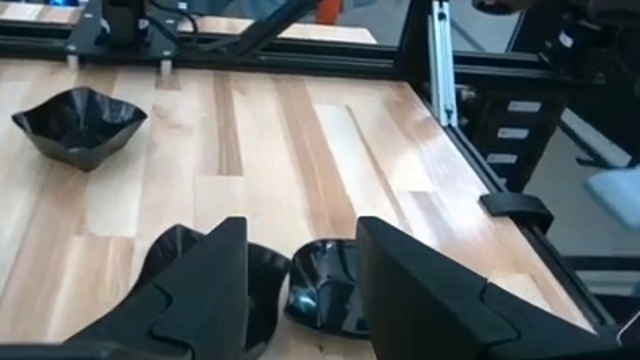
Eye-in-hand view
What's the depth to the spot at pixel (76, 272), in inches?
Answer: 12.8 in
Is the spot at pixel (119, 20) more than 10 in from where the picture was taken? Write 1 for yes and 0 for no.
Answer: 1
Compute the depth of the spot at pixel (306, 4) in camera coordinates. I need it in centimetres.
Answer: 57.4 cm
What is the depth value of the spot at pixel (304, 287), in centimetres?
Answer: 32.3 cm
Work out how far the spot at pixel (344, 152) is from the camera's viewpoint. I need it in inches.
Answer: 19.7 in
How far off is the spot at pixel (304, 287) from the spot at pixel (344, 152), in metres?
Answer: 0.202 m
